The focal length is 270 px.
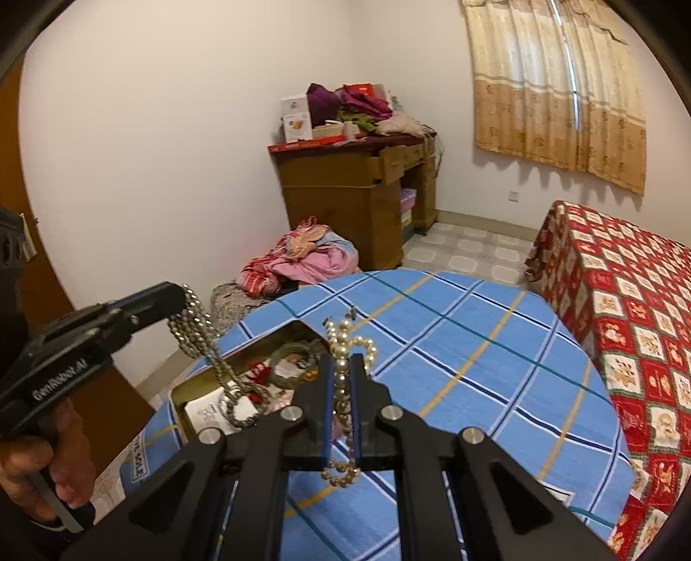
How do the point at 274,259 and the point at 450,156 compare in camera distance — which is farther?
the point at 450,156

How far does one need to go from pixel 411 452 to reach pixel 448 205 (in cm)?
233.4

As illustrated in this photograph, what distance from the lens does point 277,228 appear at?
1.47 meters

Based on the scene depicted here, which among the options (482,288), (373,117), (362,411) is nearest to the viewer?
(362,411)

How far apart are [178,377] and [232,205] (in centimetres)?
91.3

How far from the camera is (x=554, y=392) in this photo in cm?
22.4

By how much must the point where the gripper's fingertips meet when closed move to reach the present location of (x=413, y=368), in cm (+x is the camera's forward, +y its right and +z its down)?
(18.1, 9.4, 5.5)

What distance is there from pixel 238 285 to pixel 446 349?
112.0 cm

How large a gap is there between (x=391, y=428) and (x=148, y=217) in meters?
1.18

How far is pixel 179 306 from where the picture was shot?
0.14 metres

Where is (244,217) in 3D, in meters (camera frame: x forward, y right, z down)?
(1.271, -0.479, -0.400)

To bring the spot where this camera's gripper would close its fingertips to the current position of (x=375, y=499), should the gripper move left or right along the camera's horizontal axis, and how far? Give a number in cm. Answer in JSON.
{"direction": "right", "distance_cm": 3.5}

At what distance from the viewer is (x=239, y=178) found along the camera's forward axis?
46.25 inches

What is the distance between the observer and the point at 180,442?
235 mm

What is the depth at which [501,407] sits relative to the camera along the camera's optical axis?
9.36 inches

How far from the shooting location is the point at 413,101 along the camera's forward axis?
5.370ft

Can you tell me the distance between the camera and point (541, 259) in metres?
1.10

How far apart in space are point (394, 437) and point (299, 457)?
2.9 centimetres

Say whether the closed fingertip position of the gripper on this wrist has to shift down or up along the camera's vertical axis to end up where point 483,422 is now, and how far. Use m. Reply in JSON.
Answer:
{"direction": "down", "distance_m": 0.102}

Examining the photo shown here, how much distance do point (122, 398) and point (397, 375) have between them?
41.27 inches

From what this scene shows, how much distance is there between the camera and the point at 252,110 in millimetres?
1073

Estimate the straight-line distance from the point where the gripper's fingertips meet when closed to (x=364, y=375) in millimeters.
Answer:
30

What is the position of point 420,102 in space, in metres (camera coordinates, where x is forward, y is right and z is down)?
(1.615, 0.662, -1.521)

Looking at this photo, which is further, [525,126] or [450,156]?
[450,156]

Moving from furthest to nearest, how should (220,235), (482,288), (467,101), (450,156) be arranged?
1. (450,156)
2. (467,101)
3. (220,235)
4. (482,288)

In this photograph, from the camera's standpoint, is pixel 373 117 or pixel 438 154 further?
pixel 438 154

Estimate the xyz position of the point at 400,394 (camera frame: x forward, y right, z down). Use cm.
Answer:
(28.6, 7.4, 11.5)
